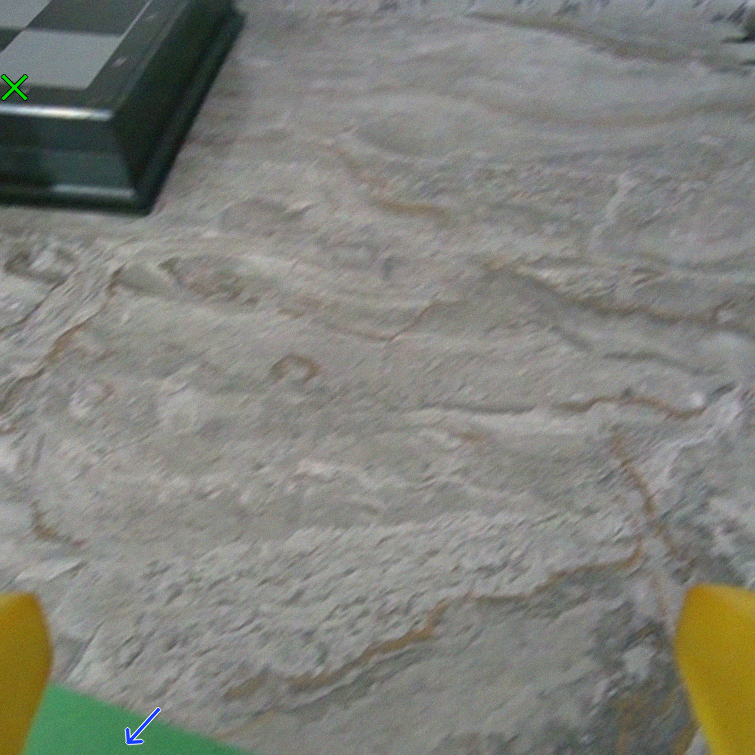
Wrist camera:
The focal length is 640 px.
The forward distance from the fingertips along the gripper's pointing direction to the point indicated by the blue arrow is 0.019m.
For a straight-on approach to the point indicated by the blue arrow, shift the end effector 0.049m left and 0.054m down.
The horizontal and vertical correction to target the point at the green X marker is 0.121m left and 0.071m up.
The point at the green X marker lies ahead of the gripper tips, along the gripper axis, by 0.175m.
